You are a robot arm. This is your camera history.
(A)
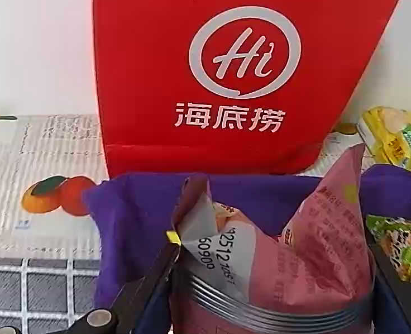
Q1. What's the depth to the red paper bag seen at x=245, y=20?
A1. 22.1cm.

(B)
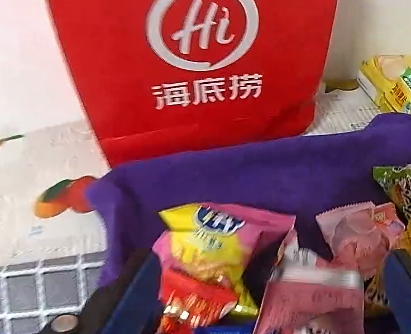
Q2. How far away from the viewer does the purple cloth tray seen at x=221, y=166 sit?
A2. 31.8cm.

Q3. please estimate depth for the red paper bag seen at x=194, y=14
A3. 23.4cm.

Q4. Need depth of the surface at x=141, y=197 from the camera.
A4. 31.1cm.

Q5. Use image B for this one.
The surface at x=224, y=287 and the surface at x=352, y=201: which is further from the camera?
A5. The surface at x=352, y=201.

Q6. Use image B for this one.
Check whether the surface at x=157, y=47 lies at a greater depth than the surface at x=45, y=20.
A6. No.

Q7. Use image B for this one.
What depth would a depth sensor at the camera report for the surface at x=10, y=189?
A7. 35.8cm.

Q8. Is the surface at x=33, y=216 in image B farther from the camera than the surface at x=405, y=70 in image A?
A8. No.

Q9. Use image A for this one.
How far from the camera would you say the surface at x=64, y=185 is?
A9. 33.5cm.

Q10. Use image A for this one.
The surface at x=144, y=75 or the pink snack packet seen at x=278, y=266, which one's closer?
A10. The pink snack packet seen at x=278, y=266.

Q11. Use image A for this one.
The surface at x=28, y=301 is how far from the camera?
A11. 24.5cm.

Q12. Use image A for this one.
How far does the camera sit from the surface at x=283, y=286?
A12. 8.3cm.

